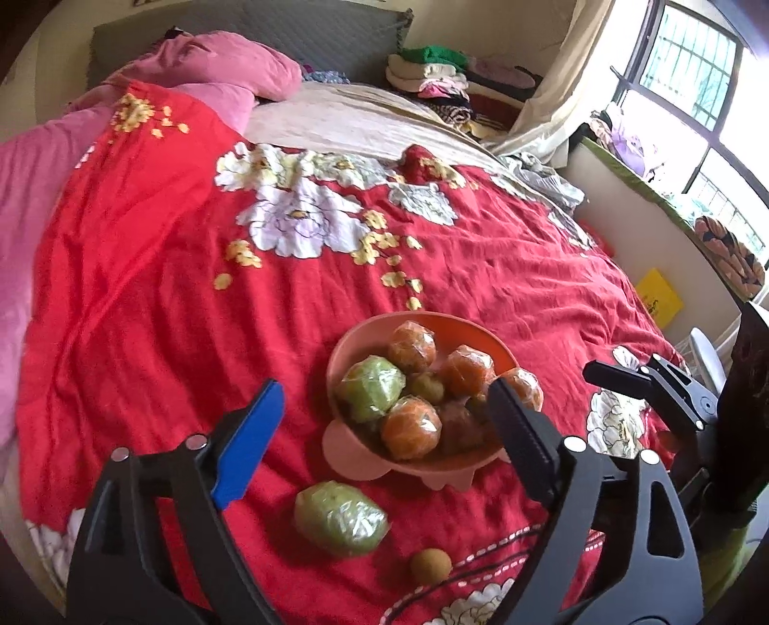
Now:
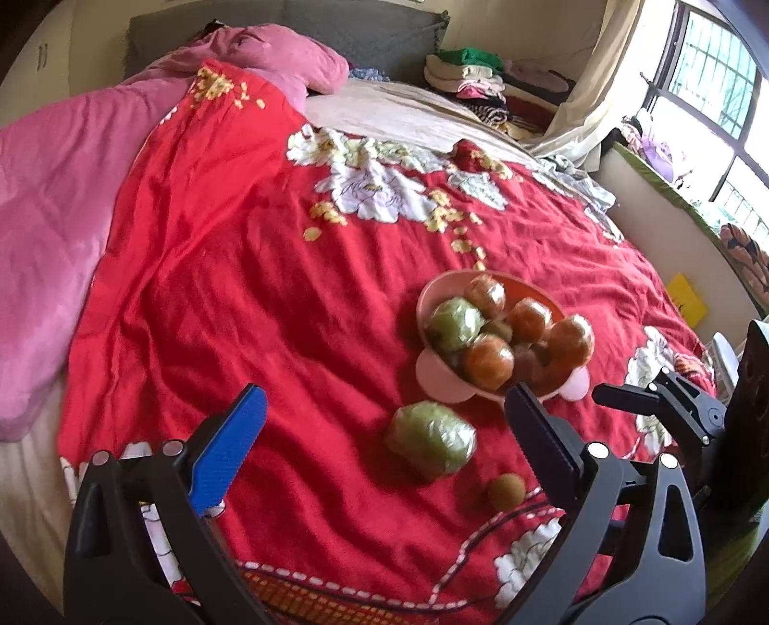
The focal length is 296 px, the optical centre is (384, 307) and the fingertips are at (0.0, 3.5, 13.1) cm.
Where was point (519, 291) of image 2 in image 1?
[458, 332]
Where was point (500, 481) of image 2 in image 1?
[422, 557]
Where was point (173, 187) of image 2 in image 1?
[85, 242]
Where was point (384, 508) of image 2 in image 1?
[294, 583]
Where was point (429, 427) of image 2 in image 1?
[327, 518]
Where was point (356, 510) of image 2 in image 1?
[264, 585]
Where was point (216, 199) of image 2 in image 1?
[133, 245]
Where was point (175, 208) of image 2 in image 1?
[89, 264]
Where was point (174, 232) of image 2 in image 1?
[91, 290]
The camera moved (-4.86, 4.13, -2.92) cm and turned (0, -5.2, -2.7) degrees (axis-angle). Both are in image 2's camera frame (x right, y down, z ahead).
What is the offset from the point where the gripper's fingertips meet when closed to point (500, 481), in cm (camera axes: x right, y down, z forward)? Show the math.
In image 1: (422, 557)
Lens distortion: too large to triangulate
Estimated depth ≈ 16.0 cm
Right of the camera ≈ 7.6 cm
Down from the camera ≈ 11.5 cm
Offset = (right, down, depth) − fingertips = (7.6, 11.5, 16.0) − (0.0, 3.5, 13.1) = (7.6, 8.0, 2.9) cm
Would the fingertips close on that exact spot? no
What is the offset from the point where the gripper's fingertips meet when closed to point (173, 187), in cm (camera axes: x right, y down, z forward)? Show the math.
In image 1: (85, 242)
Lens distortion: significant, but it mostly cancels in the depth
Without the rotation = (85, 242) rotated by (0, 5.2, 2.7) degrees = (138, 235)
Parallax in y = 235 − 187 = 48 px
Pixels from centre = 235 − 307 = -72 px
Depth = (focal length × move down − pixels from centre × move ahead) / parallax = (296 × 4.13 − (-72) × (-2.92)) / 48 = (1222.48 − 210.24) / 48 = 1012.24 / 48 = 21.1 cm
Right of the camera ≈ -20.0 cm
Down from the camera ≈ -11.4 cm
Offset = (right, down, depth) − fingertips = (-20.0, -11.4, 21.1) − (0.0, 3.5, 13.1) = (-20.0, -14.9, 8.0) cm
Would the fingertips close on that exact spot? no
